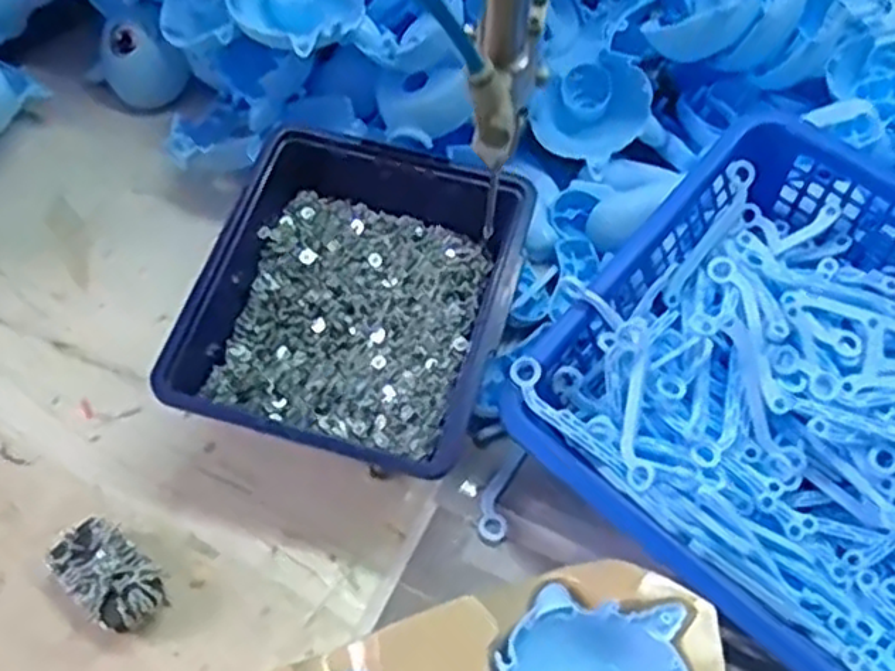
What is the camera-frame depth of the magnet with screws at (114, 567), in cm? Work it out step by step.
Opposite edges: (65, 530), (151, 619)
Actual span parallel to the image plane: about 5.4 cm
Span in pixels = sqrt((151 - 65)^2 + (619 - 530)^2) = 124 px
Focal length: about 870 px
Depth = focal length * actual span / span in pixels = 870 * 5.4 / 124 = 37.9 cm
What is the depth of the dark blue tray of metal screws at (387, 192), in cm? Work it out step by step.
Opposite edges: (213, 247), (503, 334)
Actual span parallel to the image plane: about 15.3 cm
Span in pixels = sqrt((503 - 213)^2 + (334 - 247)^2) = 303 px
Depth = focal length * actual span / span in pixels = 870 * 15.3 / 303 = 43.9 cm
